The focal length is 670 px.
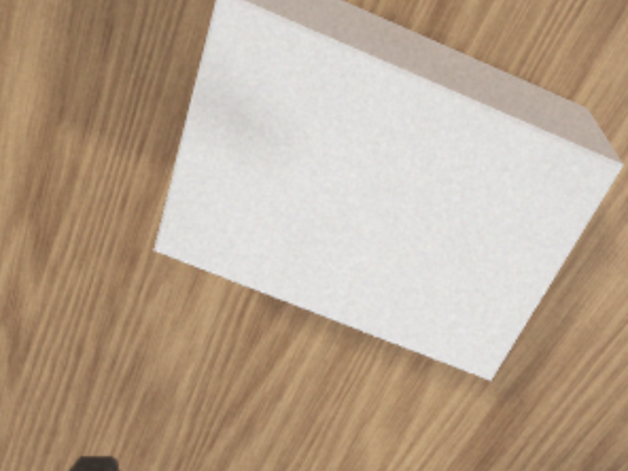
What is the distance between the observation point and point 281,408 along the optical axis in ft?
0.77

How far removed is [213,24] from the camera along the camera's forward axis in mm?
136

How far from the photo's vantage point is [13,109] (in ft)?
0.67

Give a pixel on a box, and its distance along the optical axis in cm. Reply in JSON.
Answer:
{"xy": [378, 175], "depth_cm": 14.2}

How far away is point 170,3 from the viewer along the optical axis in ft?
0.60

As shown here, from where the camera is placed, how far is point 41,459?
0.27 metres
